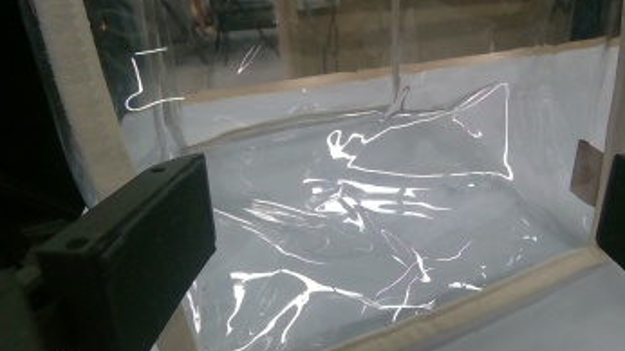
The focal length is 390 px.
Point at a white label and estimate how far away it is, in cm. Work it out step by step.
Position in the image: (584, 172)
Edge pixels: (582, 200), (590, 145)
Size in the image = √((590 − 582)² + (200 − 145)²) = 56 px
Physical size ≈ 3.0 cm
Depth = focal length × physical size / size in the image = 390 × 3.0 / 56 = 20.9 cm
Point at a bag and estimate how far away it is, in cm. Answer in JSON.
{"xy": [369, 207], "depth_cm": 25.5}
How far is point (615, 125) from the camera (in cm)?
17.1
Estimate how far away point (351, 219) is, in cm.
24.5
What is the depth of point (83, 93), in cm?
10.0
